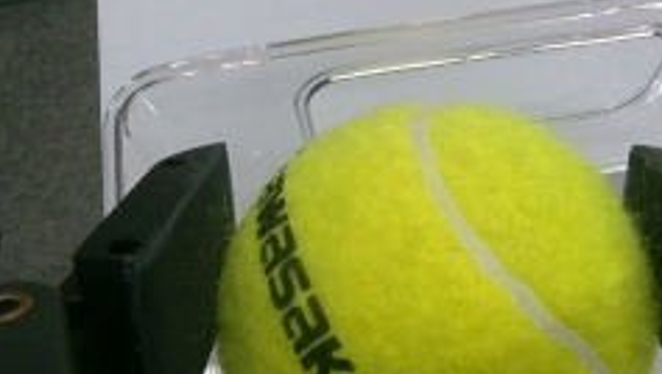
<question>camera to the yellow tennis ball near <439, 325> distance pls
Use mm. Format: JSON</question>
<answer>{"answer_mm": 74}</answer>
<question>Say how far the spot at pixel <20, 216> is from the spot at pixel <652, 110>. Use mm. Format: JSON</question>
<answer>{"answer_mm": 971}</answer>
<question>the depth at the spot at pixel <655, 182> in mm? Format: JSON</question>
<answer>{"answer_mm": 92}</answer>
<question>Using depth, how far is the spot at pixel <168, 350> from the yellow tennis ball near <439, 325> in mm? Format: JSON</question>
<answer>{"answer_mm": 36}</answer>
<question>Estimate depth: the spot at pixel <168, 350>. Use mm. Format: JSON</question>
<answer>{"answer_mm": 82}</answer>
